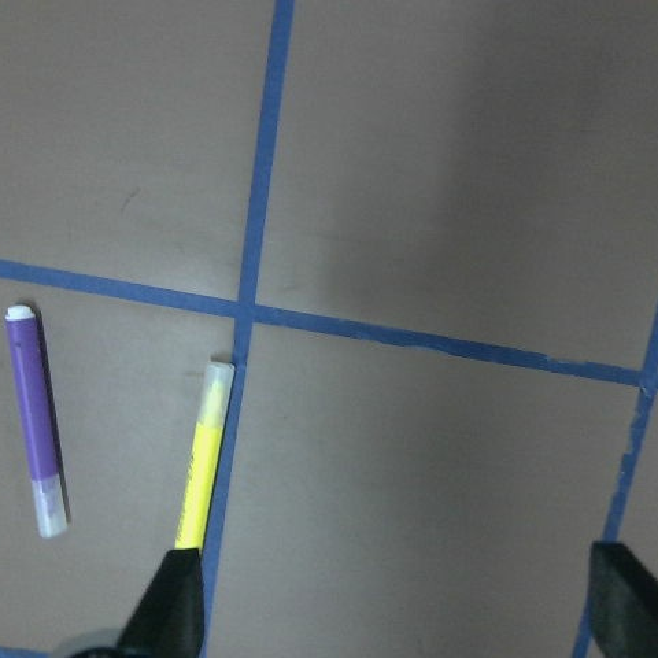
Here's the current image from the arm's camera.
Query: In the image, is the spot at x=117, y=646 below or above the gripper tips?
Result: below
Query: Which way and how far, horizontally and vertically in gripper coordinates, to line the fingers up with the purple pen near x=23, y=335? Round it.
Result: left: 19 centimeters / up: 3 centimeters
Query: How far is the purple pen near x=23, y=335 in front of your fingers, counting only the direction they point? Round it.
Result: 19 centimeters
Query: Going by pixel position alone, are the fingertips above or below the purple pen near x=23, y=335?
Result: below
